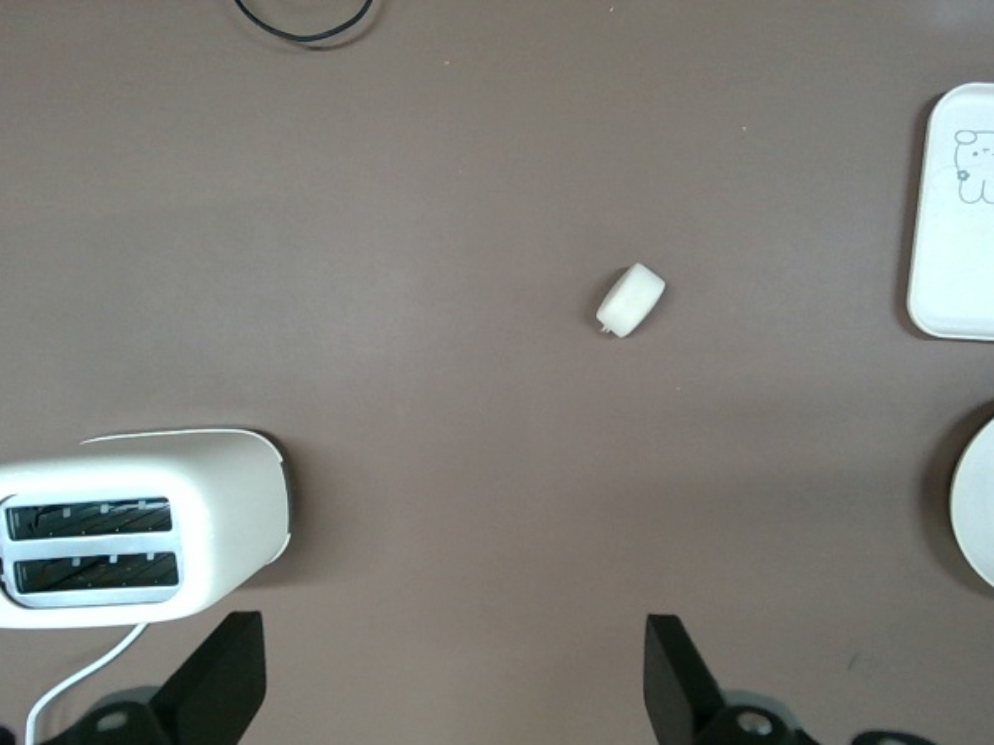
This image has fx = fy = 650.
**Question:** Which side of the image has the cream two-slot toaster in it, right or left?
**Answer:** left

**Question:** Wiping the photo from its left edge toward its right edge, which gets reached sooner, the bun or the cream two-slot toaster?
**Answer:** the cream two-slot toaster

